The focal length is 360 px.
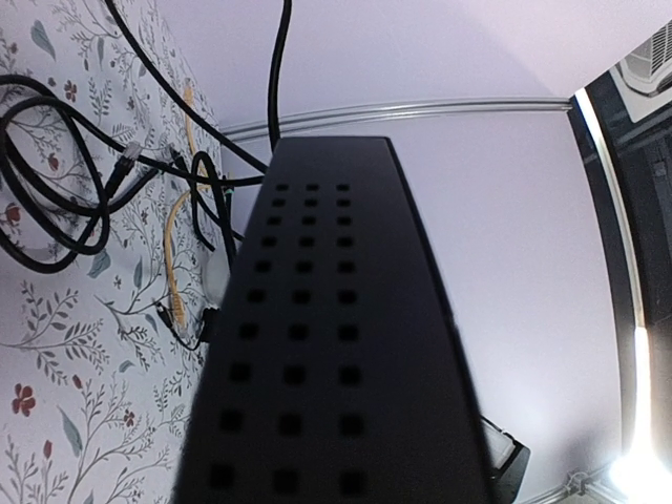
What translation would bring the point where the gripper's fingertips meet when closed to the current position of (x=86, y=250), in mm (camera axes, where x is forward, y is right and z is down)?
(95, -155, -50)

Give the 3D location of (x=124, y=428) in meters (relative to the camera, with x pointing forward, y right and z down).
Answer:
(0.198, -0.145, 0.126)

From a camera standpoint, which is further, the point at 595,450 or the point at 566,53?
the point at 595,450

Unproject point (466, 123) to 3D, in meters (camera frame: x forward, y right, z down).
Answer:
(0.811, 0.332, -0.307)

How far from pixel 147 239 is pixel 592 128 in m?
2.393

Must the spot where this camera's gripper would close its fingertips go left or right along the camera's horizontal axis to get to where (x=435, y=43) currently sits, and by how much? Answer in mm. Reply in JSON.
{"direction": "right", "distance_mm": 187}

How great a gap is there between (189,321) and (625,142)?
7.987ft

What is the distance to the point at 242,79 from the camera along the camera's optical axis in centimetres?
58.9

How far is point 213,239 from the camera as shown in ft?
1.795

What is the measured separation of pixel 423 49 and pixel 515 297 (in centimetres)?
57.5

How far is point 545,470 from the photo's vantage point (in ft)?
2.261

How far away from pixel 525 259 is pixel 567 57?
48.6 cm

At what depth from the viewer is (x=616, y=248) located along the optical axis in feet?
5.762

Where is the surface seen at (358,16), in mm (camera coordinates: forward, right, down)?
(476, 40, -358)

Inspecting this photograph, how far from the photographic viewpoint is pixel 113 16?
243 mm

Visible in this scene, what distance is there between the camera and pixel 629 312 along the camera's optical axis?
165.6cm

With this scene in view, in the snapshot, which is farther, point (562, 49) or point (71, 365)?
point (562, 49)

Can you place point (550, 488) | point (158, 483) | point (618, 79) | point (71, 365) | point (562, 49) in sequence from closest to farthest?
point (71, 365), point (158, 483), point (562, 49), point (550, 488), point (618, 79)

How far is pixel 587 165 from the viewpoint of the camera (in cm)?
198.1

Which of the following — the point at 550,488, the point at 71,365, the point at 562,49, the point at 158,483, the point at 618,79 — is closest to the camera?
the point at 71,365

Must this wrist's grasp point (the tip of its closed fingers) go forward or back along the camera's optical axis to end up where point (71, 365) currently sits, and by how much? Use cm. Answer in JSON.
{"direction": "forward", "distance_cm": 7.0}

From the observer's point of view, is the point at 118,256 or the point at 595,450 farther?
the point at 595,450

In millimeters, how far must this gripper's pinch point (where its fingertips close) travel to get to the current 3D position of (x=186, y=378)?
296

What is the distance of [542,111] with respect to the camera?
828 millimetres

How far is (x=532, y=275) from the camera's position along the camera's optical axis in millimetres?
767

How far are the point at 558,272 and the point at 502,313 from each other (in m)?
0.196

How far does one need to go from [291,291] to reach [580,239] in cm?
98.1
